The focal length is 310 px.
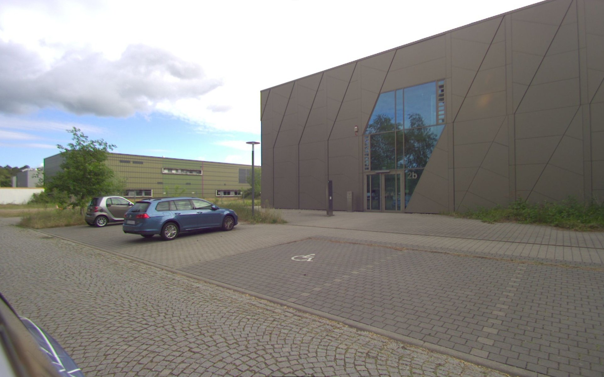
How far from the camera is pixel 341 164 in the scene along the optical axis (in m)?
21.6

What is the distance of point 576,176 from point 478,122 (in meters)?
4.69

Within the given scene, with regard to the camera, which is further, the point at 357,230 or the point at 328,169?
the point at 328,169

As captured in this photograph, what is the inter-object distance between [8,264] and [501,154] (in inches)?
746

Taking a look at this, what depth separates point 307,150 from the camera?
23.5 m

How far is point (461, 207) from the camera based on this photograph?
1667 centimetres

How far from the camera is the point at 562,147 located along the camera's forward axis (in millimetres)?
14015

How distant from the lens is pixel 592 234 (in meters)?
9.37

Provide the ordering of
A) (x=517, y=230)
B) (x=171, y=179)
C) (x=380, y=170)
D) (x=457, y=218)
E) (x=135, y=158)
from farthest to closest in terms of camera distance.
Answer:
(x=171, y=179) → (x=135, y=158) → (x=380, y=170) → (x=457, y=218) → (x=517, y=230)

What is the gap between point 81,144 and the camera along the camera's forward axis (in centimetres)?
1862

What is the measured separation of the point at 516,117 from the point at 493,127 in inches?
39.5

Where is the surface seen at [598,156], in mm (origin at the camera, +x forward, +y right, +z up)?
(13291, 12749, 1280)

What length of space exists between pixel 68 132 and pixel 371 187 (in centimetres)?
1885

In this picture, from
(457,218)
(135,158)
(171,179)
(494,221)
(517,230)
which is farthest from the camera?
(171,179)

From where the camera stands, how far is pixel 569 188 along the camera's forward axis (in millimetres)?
13849

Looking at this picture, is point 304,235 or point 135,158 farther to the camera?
point 135,158

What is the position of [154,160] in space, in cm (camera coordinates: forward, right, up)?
(7394, -3372, 618)

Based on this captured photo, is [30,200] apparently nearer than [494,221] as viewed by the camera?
No

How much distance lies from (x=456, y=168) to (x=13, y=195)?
55.9 metres

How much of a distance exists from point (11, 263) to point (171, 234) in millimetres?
4407

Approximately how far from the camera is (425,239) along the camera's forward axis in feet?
31.2

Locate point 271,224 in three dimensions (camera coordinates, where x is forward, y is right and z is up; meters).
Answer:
(15.01, -1.25, -1.71)

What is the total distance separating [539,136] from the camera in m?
14.6
